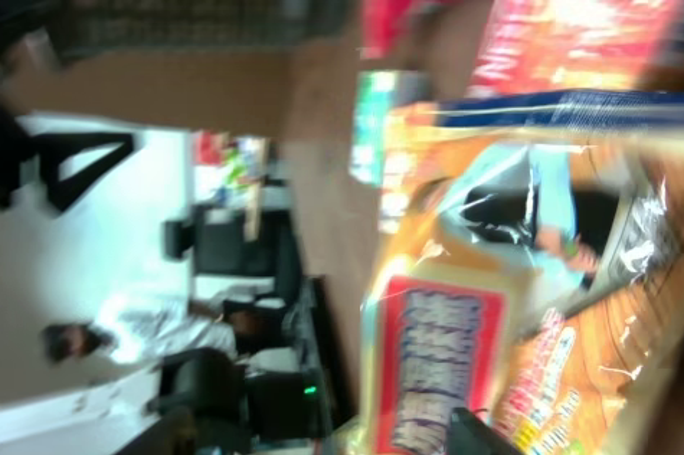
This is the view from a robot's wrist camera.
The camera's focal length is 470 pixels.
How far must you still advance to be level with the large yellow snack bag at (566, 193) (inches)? Approximately 2.0 inches.
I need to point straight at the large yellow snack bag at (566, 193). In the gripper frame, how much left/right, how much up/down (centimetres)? It's 6.7 centimetres right and 3.4 centimetres up.
